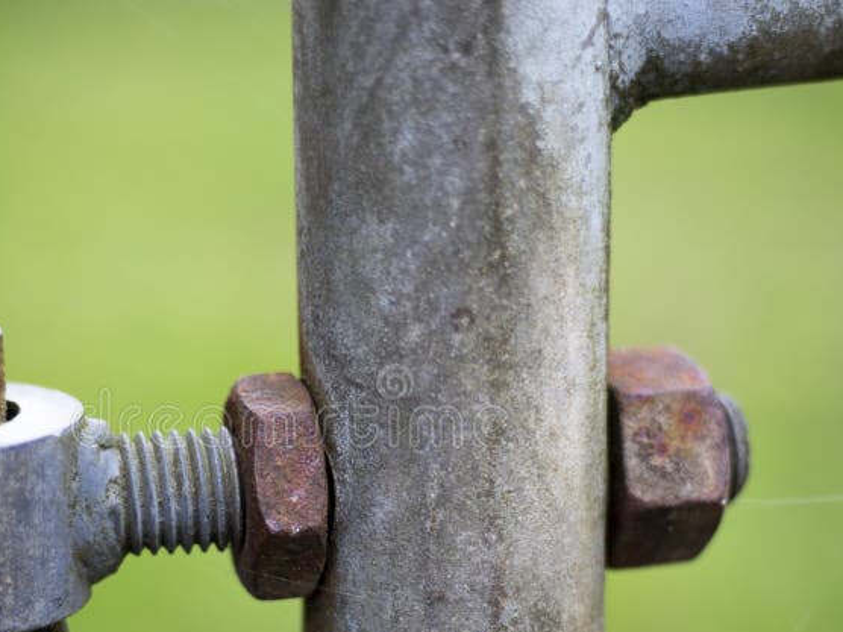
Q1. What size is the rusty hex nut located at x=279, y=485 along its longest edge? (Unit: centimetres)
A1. 3.5 centimeters.

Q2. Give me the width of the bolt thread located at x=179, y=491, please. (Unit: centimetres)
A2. 1.9 centimeters.

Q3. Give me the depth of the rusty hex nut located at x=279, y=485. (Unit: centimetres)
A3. 37.5 centimeters.

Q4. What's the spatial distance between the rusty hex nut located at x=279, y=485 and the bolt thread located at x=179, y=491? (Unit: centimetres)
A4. 1.8 centimeters.

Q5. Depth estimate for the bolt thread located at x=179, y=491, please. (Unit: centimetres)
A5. 38.3 centimeters.

